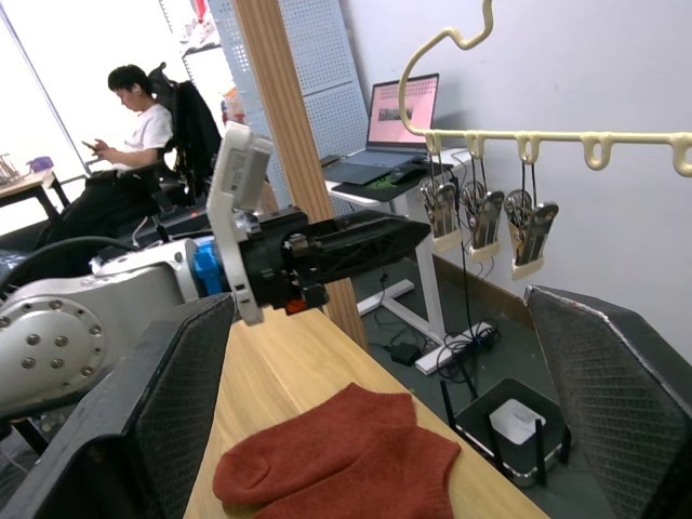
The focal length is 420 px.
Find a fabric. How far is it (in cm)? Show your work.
Pixel: (296, 453)
Edges: (217, 495), (408, 394)
Span in the image = sqrt((408 - 217)^2 + (495 - 394)^2) = 216 px
True span: about 19.1 cm
Depth = focal length * true span / span in the image = 420 * 19.1 / 216 = 37.1 cm
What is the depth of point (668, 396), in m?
0.061
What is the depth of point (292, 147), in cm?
47.9
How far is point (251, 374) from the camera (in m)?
0.503
